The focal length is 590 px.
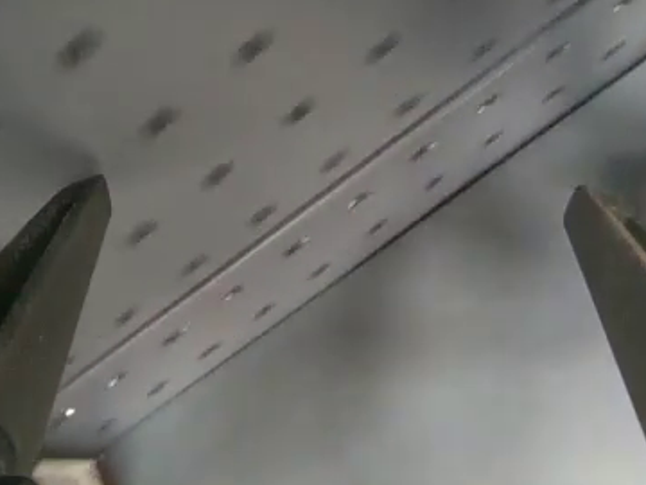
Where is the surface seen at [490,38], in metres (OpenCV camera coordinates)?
(0.045, -0.056, 0.161)

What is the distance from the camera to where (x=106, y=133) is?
11.7 cm

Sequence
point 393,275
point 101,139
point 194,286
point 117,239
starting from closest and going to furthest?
1. point 101,139
2. point 117,239
3. point 194,286
4. point 393,275

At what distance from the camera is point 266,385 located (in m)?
0.218

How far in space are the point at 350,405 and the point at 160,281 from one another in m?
0.082

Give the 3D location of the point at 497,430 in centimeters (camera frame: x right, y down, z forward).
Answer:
(5.5, 5.9, 18.9)

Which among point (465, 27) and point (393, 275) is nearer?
point (465, 27)

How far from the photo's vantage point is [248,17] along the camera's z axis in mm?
114

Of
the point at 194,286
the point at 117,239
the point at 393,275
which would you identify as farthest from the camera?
the point at 393,275

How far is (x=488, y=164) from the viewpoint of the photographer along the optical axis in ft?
0.709

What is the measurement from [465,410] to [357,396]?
3.6 centimetres

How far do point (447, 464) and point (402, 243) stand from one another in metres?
0.078

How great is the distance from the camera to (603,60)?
205mm

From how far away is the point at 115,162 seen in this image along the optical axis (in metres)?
0.124

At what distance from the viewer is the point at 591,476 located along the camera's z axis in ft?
0.578

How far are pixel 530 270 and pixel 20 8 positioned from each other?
0.170 m

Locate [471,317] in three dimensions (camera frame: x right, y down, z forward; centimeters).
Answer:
(5.0, 2.5, 20.4)

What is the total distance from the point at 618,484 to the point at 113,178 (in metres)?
0.162

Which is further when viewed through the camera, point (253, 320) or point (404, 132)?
point (253, 320)

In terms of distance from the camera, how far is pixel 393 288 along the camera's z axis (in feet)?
0.711

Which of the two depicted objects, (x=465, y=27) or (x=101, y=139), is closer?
(x=101, y=139)

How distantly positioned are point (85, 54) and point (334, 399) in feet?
0.481

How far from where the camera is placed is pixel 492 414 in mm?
191
